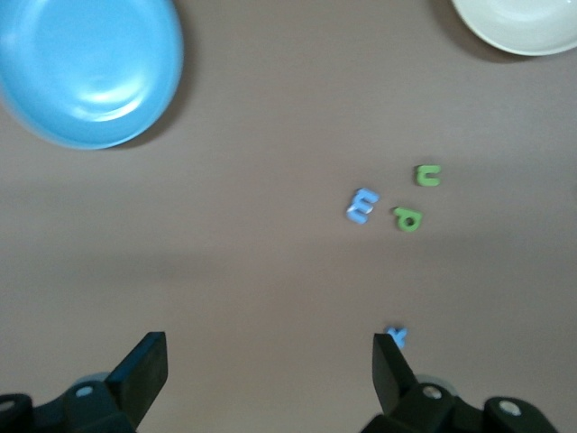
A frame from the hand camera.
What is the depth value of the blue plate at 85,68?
~0.372m

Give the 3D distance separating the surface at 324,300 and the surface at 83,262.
~0.295m

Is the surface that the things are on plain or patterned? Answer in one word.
Plain

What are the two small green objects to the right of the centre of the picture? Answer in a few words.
Toy letters

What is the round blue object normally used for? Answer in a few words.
Serving or holding food

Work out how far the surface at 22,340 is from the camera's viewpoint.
~0.439m

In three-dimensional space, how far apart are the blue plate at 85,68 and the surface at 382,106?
~0.325m

